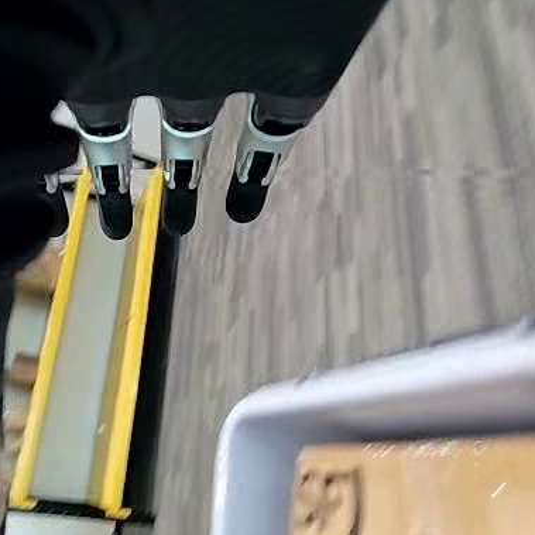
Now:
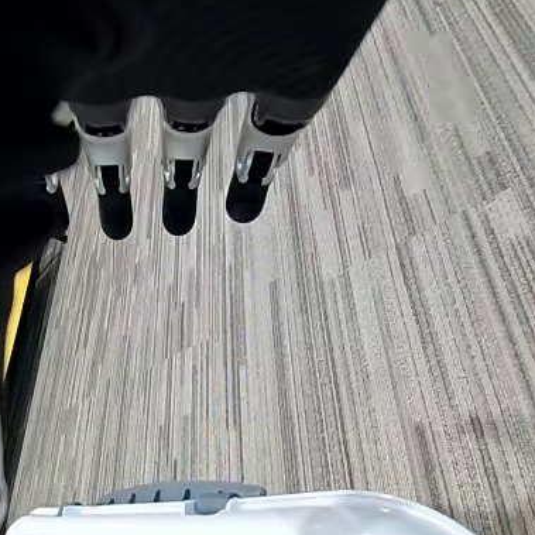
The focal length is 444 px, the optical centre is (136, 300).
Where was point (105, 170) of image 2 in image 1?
on the gripper
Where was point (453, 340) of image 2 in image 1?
out of view
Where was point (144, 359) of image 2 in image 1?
[293, 281]
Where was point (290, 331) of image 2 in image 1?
[491, 224]
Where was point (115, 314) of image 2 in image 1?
[252, 239]
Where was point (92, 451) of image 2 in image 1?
[242, 377]
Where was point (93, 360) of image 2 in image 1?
[233, 290]
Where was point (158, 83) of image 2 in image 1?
on the gripper
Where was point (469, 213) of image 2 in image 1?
out of view
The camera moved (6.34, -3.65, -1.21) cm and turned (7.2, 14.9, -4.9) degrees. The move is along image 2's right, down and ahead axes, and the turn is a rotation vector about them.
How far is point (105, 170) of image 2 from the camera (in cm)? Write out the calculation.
Match in image 1: it moves with the camera, so can't triangulate
Depth ≈ 15.9 cm
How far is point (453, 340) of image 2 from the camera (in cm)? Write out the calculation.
Match in image 1: out of view, so can't triangulate
Depth ≈ 52.3 cm
